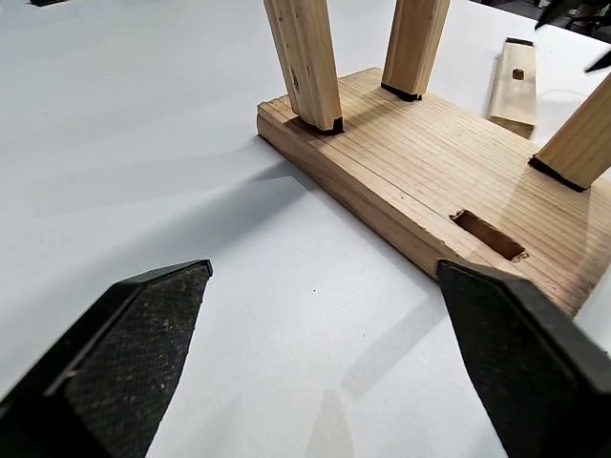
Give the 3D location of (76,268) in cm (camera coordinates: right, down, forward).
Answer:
(-12.8, 1.1, 15.6)

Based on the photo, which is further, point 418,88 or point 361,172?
point 418,88

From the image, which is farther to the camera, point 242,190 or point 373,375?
point 242,190

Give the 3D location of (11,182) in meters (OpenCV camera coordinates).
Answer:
(-0.205, -0.044, 0.194)

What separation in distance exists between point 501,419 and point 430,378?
7.0 cm

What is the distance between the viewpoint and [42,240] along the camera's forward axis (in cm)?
16.6

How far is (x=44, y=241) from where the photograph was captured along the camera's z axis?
0.166 m

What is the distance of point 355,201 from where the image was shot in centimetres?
18.6

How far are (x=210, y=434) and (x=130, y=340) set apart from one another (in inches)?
2.95

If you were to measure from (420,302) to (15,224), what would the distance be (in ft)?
0.789

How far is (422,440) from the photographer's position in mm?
115

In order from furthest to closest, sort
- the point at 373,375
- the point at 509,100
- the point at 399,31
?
the point at 509,100
the point at 399,31
the point at 373,375

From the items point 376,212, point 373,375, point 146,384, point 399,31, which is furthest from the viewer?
point 399,31

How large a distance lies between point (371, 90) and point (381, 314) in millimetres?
202

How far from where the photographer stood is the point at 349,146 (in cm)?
20.0

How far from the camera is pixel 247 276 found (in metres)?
0.159

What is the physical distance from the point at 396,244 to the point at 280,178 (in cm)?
9.6

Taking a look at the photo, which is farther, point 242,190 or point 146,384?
point 242,190

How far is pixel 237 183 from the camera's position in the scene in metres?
0.206

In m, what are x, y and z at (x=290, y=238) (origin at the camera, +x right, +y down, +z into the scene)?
(-0.015, -0.006, 0.177)

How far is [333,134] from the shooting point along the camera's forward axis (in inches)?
8.19

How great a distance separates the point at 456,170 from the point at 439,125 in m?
0.055

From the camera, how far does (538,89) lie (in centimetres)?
31.7
